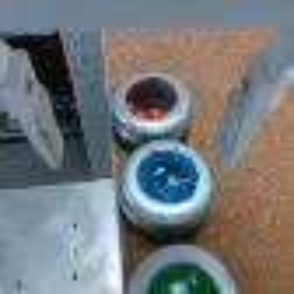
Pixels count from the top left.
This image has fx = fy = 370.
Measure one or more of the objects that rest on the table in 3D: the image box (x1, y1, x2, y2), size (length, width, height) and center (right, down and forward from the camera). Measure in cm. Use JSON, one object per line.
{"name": "silver jar with blue top", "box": [119, 140, 214, 238], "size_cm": [6.5, 6.2, 4.4], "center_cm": [1.4, 3.3, 26.8]}
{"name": "silver jar with red top", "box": [112, 70, 192, 144], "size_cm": [6.1, 6.0, 4.2], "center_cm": [0.6, -2.7, 31.0]}

